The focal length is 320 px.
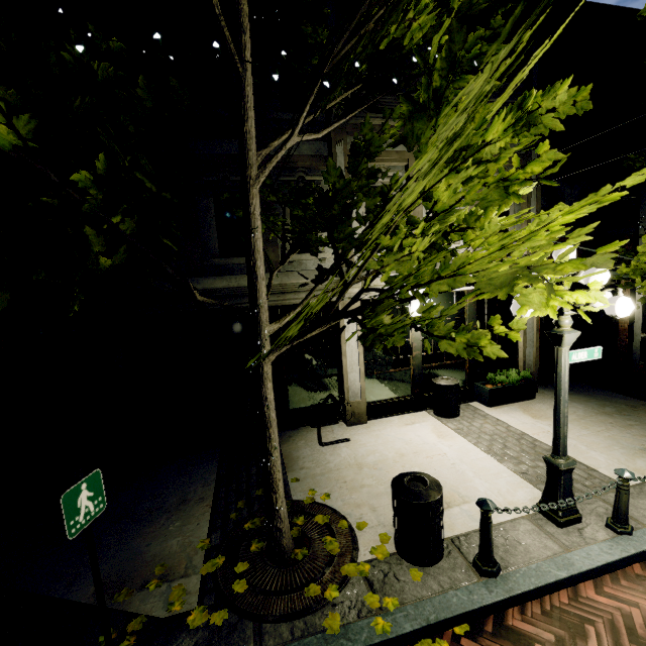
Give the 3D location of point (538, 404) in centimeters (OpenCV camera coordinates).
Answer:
(543, 205, 813)

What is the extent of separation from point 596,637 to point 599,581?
0.74 m

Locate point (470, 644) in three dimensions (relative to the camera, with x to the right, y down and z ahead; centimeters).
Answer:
(145, 314, 316)

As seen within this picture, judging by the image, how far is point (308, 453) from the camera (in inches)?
260

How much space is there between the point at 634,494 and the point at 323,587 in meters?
4.79

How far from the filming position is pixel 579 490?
16.3 ft

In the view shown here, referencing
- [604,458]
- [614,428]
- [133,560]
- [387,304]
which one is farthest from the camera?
[614,428]

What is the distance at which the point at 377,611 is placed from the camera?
3.40 m

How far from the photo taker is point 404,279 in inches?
109

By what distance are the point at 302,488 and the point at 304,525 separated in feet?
2.92

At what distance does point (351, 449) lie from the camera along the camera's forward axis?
6.64 m

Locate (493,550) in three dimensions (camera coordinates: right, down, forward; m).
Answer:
(1.95, 2.61, 3.70)

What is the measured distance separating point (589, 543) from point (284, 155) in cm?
811

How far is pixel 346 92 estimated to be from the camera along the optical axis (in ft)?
13.9

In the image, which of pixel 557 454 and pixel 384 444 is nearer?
pixel 557 454

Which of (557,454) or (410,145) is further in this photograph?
(557,454)

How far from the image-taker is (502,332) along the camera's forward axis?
274 centimetres

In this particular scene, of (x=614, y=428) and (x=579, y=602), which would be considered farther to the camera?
(x=614, y=428)

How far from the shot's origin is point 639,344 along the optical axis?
9.98 metres

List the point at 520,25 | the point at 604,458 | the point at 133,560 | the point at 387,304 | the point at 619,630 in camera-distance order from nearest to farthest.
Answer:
the point at 387,304 → the point at 619,630 → the point at 133,560 → the point at 604,458 → the point at 520,25

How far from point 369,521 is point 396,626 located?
1.44 m

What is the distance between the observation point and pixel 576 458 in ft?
18.9

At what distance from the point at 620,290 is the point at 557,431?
6.50ft
